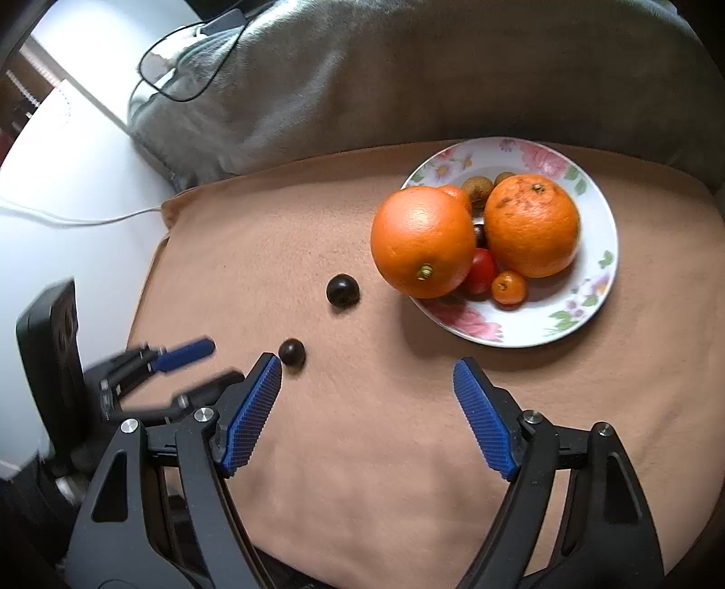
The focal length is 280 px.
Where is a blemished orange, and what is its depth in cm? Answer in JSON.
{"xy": [421, 234], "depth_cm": 13.3}
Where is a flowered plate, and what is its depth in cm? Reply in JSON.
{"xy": [560, 303], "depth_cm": 15.0}
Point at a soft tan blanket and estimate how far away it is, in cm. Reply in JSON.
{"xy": [368, 485], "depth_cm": 16.7}
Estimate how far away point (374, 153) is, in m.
0.259
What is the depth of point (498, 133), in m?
0.203
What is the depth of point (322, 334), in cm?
22.9
